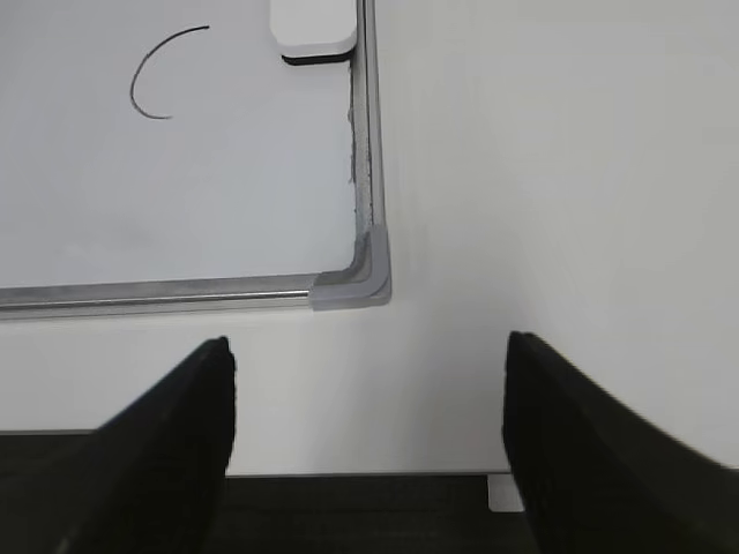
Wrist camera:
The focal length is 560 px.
Q1. I'd like the distance from the camera to the spot at 613,418. Report lengths in inches. Number only.
A1. 3.4

Q2. How far is the spot at 300,25 from me, looking through this camera in inches? Number only.
A2. 15.9

Q3. How far away from the viewer does the spot at 521,521 sit in inches? Number only.
A3. 11.2

Q4. What is the distance between the spot at 671,479 and the spot at 521,521, measured point to point in inches? Number only.
A4. 9.6

Q5. Report the depth value at the spot at 52,465. Report lengths in inches. Number only.
A5. 2.9

Q6. The spot at 671,479 is it farther from camera than the spot at 358,335? Reply YES or NO.
A6. NO

Q7. The spot at 613,418 and the spot at 300,25: distance in inches? Number only.
A7. 14.9

